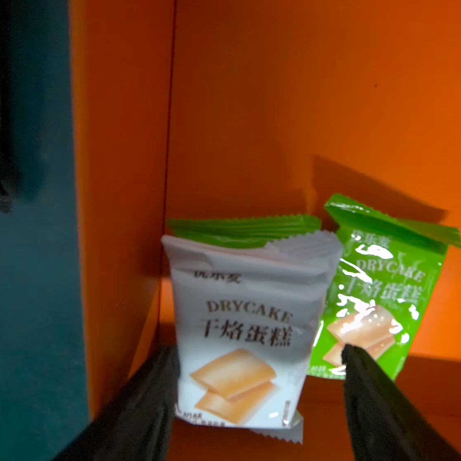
Question: In camera terms, does the TCP go up or down to point at the white cookie packet at x=246, y=331? Return JSON.
Answer: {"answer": "up"}

